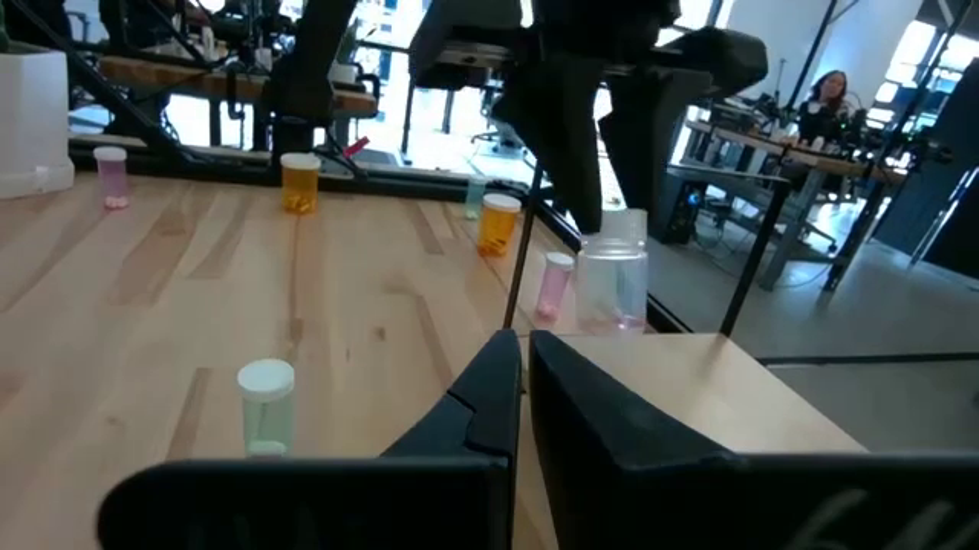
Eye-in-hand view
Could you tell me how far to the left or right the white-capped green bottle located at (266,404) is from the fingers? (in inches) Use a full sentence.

The lateral move that lines the hand up with the white-capped green bottle located at (266,404) is 4.7 inches left.

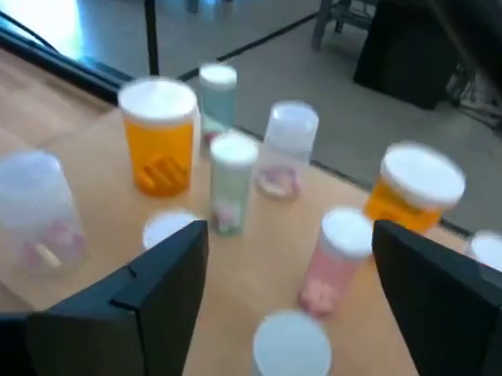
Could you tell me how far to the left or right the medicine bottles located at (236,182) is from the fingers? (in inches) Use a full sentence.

The lateral move that lines the hand up with the medicine bottles located at (236,182) is 1.1 inches left.

